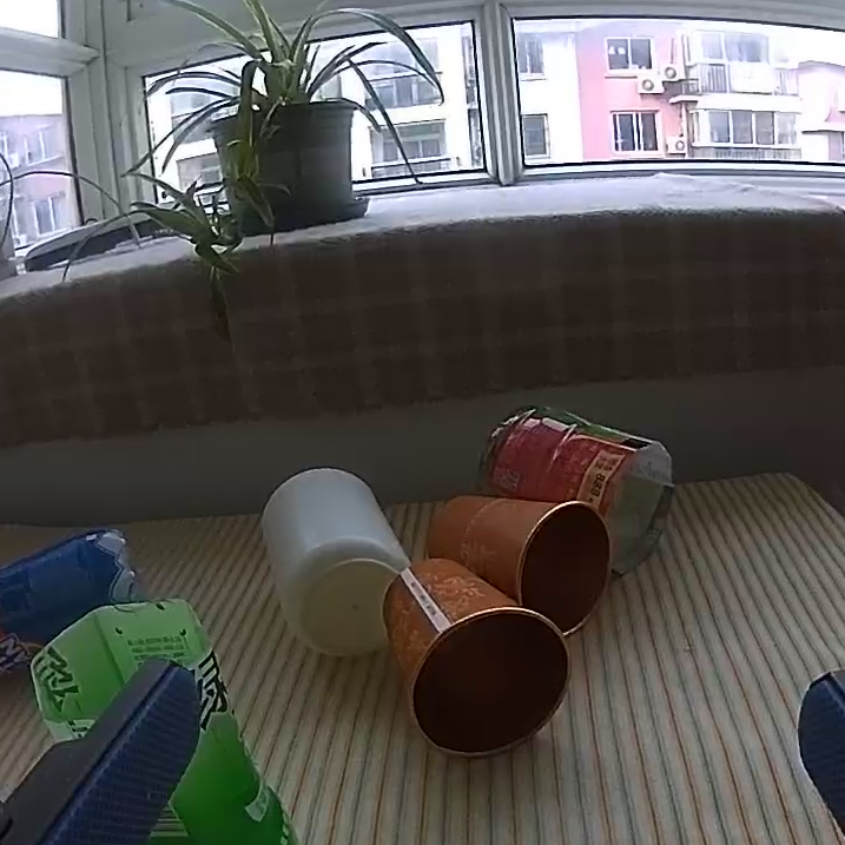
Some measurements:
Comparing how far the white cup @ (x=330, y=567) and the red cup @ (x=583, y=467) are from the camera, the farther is the red cup.
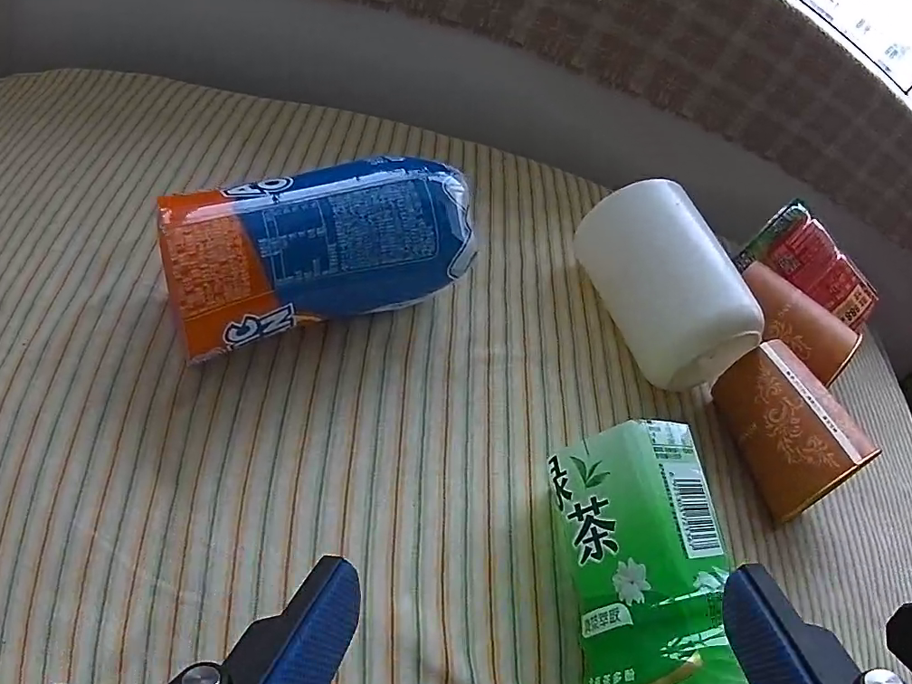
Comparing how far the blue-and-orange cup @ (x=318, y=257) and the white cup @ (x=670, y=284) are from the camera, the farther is the white cup.
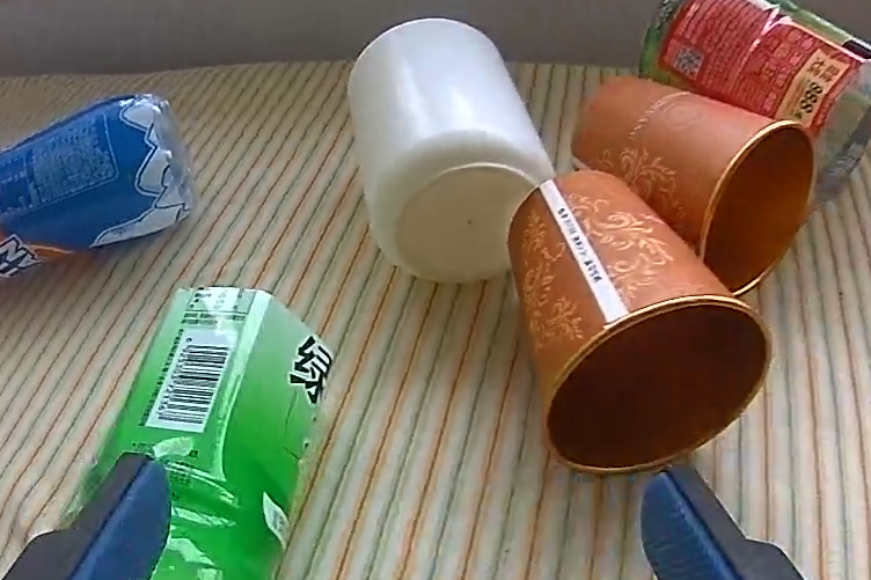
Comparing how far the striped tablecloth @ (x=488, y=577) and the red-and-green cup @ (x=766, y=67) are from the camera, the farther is the red-and-green cup.
